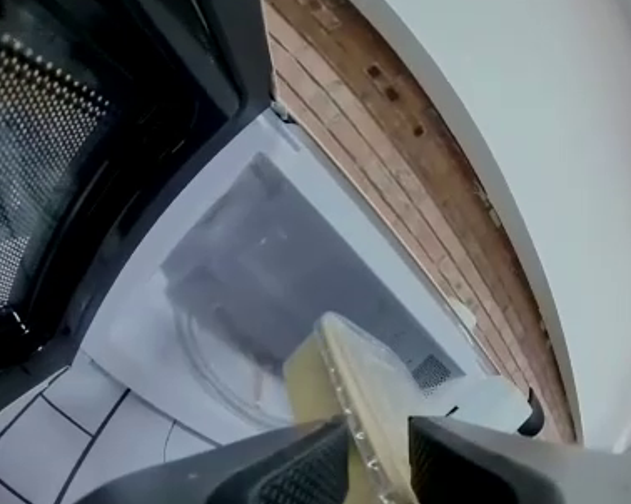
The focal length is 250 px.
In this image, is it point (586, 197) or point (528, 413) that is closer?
point (528, 413)

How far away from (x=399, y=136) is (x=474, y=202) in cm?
31.0

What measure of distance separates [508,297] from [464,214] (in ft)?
1.281

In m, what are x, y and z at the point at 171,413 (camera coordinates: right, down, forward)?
(-0.129, 0.129, 0.180)

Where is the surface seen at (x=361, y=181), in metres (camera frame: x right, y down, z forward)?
(0.112, -0.182, 0.633)

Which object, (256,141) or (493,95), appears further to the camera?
(493,95)

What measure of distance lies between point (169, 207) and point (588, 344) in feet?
4.976

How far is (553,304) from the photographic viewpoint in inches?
25.02

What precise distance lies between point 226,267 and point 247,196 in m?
0.110

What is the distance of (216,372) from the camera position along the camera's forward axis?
22.4cm

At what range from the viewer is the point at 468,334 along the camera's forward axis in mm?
204

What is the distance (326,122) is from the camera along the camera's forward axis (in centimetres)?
60.6

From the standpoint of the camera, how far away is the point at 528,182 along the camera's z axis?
54.2 centimetres

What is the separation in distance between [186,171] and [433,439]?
0.171m

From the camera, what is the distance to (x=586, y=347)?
27.62 inches

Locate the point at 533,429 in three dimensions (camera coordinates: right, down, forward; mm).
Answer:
(925, 762, 662)

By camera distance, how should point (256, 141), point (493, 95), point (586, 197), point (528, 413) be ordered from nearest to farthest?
1. point (256, 141)
2. point (528, 413)
3. point (493, 95)
4. point (586, 197)

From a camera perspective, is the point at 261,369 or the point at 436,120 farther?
the point at 436,120

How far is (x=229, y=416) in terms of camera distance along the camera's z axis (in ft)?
0.634

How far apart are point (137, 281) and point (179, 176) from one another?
0.269ft

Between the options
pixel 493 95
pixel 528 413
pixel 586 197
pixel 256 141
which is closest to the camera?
pixel 256 141

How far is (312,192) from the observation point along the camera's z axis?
17.3 cm

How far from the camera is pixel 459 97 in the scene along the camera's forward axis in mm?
496
